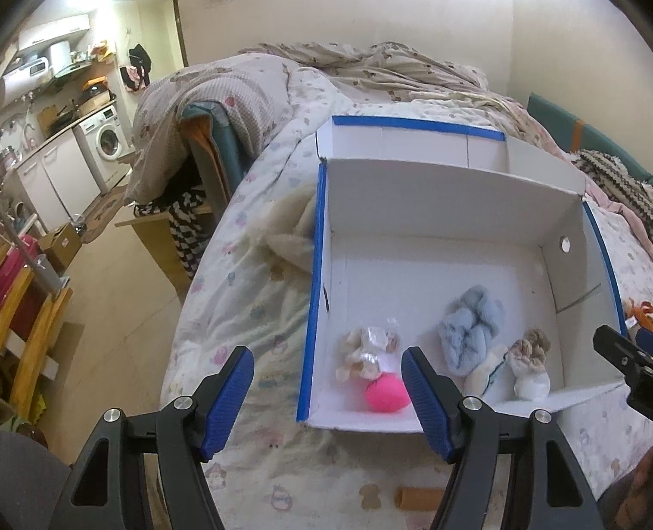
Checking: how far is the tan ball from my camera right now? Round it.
no tan ball visible

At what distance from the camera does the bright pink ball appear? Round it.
9 inches

